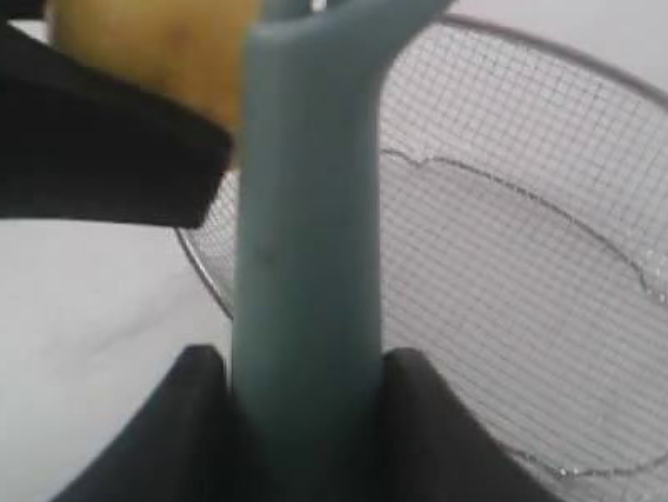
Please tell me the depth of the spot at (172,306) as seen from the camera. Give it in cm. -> about 40.3 cm
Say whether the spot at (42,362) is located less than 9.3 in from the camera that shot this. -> no
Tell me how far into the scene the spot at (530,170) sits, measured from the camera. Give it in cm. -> about 43.4 cm
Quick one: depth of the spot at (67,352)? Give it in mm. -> about 391 mm
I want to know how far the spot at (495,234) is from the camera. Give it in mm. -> about 426 mm
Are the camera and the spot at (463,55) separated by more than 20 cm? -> yes
